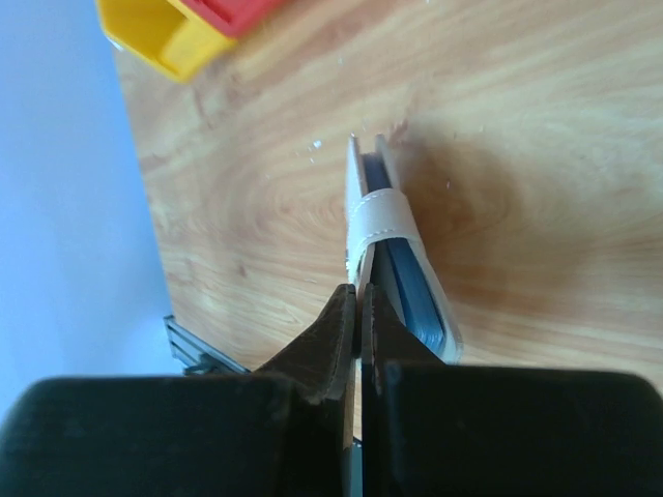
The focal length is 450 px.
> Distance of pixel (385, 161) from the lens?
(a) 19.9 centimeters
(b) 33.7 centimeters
(a) 19.9 centimeters
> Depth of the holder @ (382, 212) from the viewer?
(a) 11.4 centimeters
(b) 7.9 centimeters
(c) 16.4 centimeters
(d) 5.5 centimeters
(c) 16.4 centimeters
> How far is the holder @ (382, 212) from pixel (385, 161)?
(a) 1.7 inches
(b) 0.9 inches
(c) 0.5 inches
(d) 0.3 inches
(a) 1.7 inches
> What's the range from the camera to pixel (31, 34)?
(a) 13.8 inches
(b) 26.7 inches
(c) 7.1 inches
(b) 26.7 inches
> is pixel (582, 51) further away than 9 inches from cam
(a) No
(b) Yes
(a) No
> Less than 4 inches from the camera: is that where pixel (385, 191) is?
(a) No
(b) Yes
(a) No
